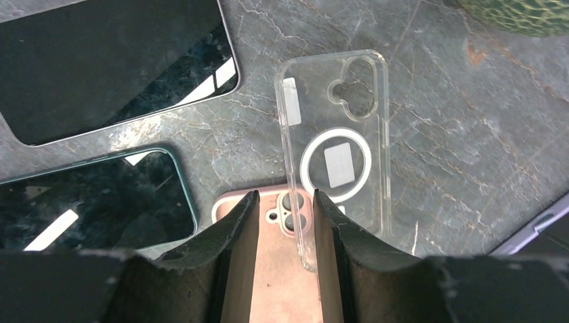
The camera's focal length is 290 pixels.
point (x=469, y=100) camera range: 0.217 m
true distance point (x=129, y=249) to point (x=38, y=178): 0.076 m
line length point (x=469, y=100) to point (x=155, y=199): 0.242 m
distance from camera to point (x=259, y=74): 0.196 m
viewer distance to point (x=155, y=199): 0.208 m
